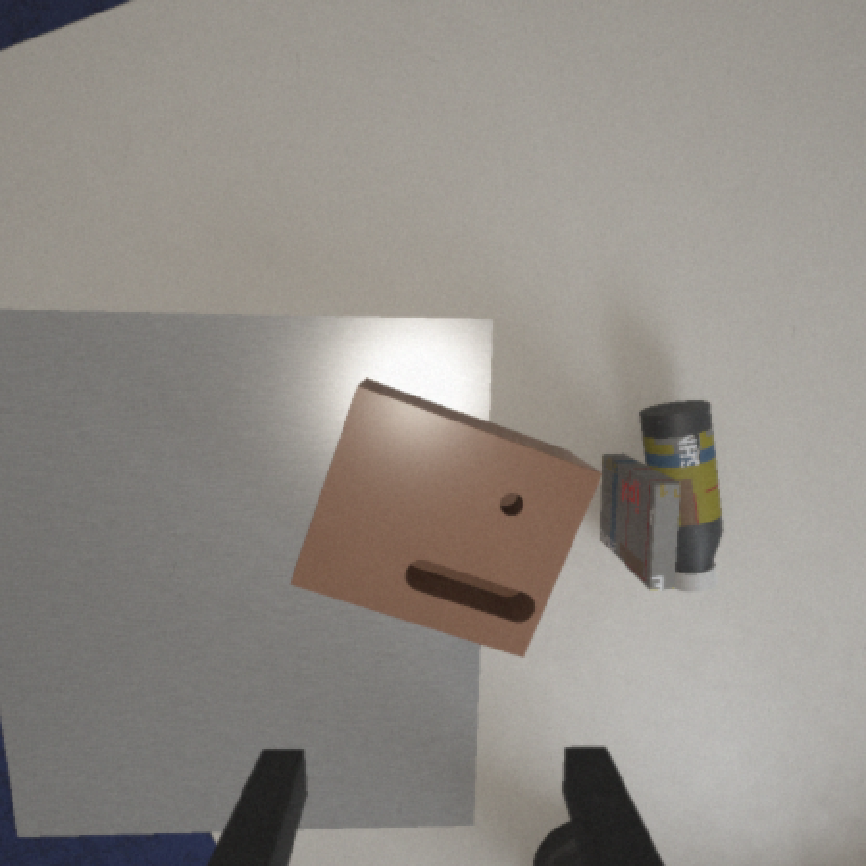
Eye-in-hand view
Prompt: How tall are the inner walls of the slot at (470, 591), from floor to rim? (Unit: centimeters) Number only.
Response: 3.7

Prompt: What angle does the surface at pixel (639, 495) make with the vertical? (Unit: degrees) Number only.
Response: 0

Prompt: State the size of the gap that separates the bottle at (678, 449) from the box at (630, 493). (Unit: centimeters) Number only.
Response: 0.8

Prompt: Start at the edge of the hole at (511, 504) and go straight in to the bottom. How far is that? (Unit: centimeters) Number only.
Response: 2.0

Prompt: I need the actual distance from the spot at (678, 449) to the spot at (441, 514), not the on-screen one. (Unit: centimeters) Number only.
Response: 15.7

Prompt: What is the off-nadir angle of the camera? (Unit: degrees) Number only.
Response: 9

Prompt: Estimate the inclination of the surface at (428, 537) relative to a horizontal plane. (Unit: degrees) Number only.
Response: 0

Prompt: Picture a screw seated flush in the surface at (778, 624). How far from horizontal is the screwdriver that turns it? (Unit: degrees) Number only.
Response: 90

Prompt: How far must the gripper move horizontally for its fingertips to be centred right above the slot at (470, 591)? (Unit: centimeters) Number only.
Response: 5.5

